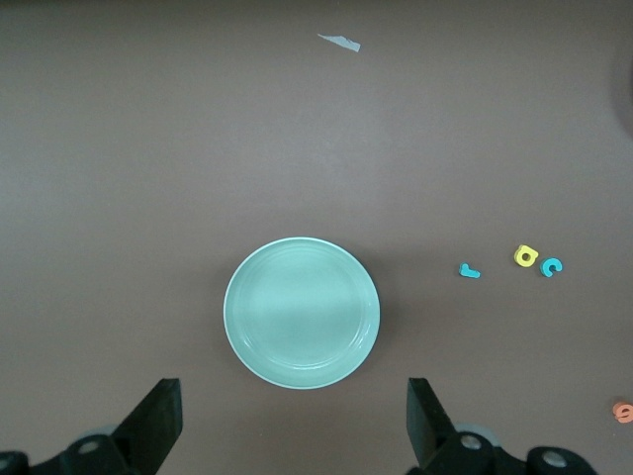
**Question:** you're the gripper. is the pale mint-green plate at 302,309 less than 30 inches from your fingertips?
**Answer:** yes

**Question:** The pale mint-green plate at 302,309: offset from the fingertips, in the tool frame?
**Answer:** left: 0.5 inches / down: 2.2 inches / forward: 13.2 inches

